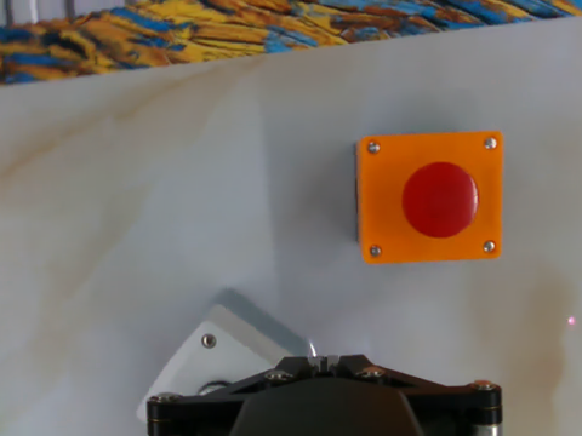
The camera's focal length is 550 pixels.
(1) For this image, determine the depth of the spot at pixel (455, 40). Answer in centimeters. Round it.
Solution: 35 cm
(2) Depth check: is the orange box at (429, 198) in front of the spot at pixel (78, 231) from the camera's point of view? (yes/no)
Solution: Yes
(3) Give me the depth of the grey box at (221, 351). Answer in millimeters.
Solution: 308 mm
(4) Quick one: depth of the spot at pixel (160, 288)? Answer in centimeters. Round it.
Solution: 38 cm
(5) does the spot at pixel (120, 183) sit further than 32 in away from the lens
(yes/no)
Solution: No
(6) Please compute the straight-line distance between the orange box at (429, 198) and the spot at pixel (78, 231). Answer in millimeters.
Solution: 237 mm
